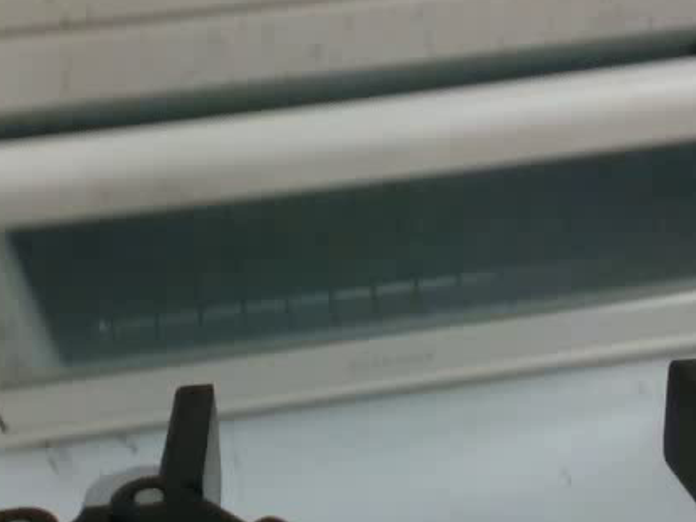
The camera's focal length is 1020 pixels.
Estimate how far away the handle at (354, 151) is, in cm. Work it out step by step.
True span ~ 2.3 cm
Edges: (348, 104), (358, 182)
Apparent span = sqrt((358 - 348)**2 + (182 - 104)**2) = 79 px
Distance from the camera = focal length * true span / apparent span = 1020 * 2.3 / 79 = 29.7 cm
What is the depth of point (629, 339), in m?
0.56
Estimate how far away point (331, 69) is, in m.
0.31
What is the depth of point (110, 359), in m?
0.53
